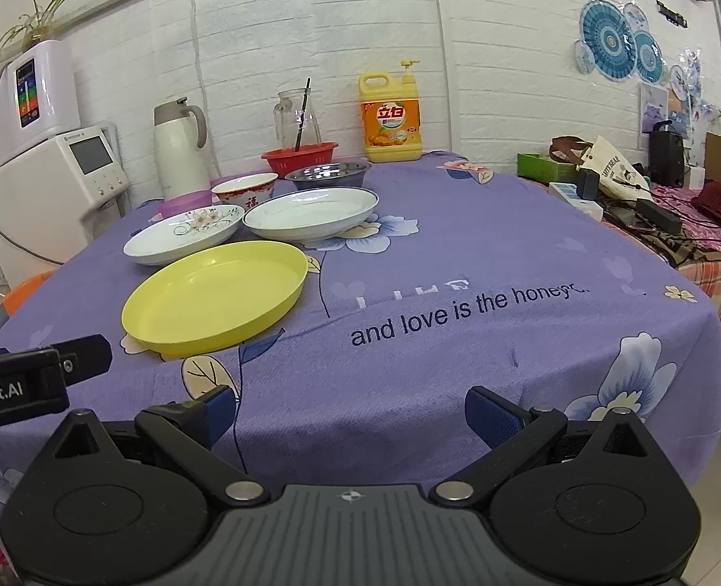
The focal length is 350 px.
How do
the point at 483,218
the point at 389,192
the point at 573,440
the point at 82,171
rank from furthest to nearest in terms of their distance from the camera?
1. the point at 82,171
2. the point at 389,192
3. the point at 483,218
4. the point at 573,440

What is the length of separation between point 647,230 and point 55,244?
4.543 ft

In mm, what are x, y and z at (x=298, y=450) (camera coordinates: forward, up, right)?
(180, -86, -33)

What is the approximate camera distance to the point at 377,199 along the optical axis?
0.436 meters

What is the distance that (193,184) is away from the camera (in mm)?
788

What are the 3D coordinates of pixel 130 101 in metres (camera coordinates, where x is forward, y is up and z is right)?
(0.746, 0.543, -0.639)

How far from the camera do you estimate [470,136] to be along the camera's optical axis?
0.943 meters

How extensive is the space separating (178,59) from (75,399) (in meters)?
0.928

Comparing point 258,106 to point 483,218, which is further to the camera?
point 258,106

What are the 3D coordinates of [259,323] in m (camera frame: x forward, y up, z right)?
(0.251, -0.022, -0.073)

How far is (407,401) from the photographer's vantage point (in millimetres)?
189

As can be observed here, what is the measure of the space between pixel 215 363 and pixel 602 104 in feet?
4.496

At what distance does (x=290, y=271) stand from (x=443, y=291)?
0.144 meters

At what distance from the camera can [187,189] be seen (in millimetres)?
785

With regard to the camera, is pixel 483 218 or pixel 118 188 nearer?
pixel 483 218

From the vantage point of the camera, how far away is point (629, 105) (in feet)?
2.999

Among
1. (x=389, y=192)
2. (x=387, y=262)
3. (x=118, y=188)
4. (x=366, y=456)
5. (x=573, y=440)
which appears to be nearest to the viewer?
(x=573, y=440)

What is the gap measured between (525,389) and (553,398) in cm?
2.7

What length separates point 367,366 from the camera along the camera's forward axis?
0.707ft

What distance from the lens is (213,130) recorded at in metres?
0.841

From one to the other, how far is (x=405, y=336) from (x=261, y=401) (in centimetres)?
10.1

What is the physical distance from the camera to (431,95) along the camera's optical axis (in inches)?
34.47
